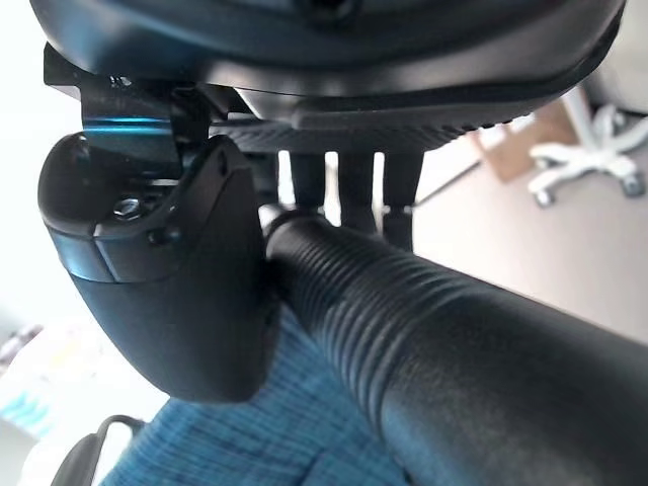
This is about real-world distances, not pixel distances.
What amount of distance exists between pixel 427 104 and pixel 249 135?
5.4cm

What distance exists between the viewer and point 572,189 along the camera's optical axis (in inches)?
42.73

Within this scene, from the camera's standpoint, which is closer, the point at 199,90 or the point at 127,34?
the point at 127,34

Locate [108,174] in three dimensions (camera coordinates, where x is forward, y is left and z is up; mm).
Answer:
(66, 46, 17)

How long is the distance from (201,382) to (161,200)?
5.3cm

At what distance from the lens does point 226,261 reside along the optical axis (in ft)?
0.260

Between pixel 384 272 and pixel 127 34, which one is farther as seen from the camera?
pixel 384 272

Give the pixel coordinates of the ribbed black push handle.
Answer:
(425, 334)

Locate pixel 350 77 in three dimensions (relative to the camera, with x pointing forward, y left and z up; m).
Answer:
(0.055, -0.005, 0.031)

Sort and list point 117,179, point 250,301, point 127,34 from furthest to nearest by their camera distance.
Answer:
point 250,301 → point 117,179 → point 127,34

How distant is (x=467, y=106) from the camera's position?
6.4 centimetres

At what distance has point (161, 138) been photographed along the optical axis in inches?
2.47

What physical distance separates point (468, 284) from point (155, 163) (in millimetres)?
71

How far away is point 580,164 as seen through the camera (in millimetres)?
1076

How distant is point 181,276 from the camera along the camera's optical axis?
0.227 ft

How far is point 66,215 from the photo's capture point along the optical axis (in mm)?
60

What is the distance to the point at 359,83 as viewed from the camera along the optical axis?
0.057 meters

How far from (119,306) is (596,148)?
4.723 feet
